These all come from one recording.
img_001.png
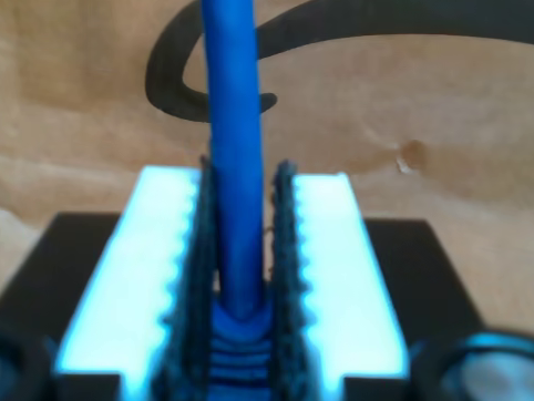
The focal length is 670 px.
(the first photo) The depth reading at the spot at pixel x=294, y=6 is 257mm.
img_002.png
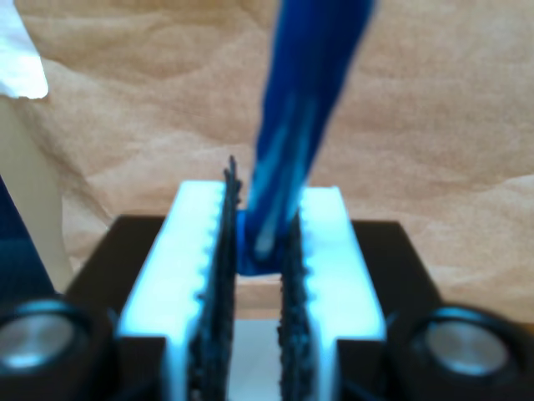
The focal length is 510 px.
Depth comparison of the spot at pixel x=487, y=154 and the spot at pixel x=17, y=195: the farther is the spot at pixel x=17, y=195.
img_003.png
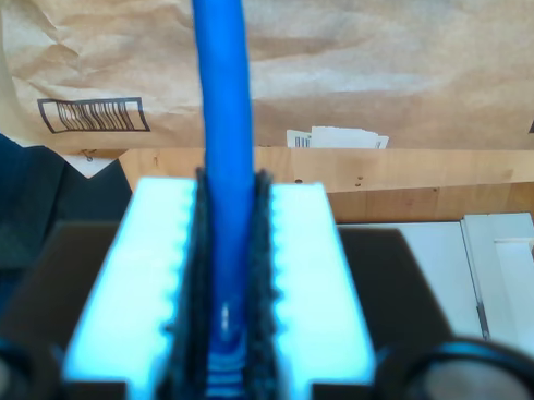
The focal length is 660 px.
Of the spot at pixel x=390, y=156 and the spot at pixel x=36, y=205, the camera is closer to the spot at pixel x=390, y=156.
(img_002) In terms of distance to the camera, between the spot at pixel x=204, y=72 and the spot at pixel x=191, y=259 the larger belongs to the spot at pixel x=204, y=72.
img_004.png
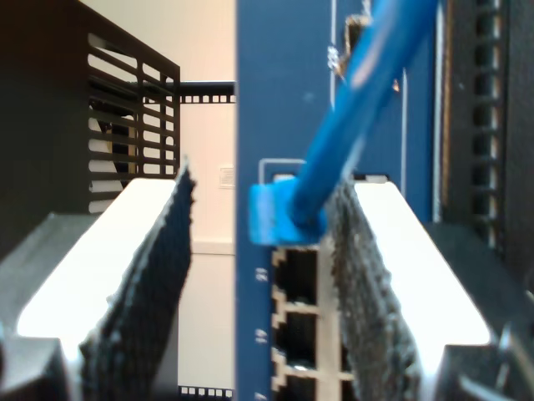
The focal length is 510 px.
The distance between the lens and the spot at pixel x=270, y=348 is 118mm.
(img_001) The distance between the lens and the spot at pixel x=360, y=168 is 288mm.
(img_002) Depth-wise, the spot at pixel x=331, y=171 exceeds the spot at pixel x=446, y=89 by 47mm.
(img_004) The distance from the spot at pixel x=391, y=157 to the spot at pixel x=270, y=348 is 51mm.
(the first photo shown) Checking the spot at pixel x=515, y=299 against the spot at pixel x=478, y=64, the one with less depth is the spot at pixel x=478, y=64.
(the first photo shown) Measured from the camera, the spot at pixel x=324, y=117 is 277mm away.
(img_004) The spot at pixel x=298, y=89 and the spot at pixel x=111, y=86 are 309mm apart.
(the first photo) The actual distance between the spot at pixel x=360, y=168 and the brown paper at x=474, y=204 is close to 52mm.
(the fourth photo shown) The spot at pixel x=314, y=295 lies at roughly 117mm from the camera.
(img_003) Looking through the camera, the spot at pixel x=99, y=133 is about 506mm away.
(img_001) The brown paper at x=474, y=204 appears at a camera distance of 292mm.
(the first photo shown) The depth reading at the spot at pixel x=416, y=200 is 294mm.
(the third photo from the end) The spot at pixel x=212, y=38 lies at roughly 273mm from the camera.
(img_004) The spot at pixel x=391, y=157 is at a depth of 113mm.
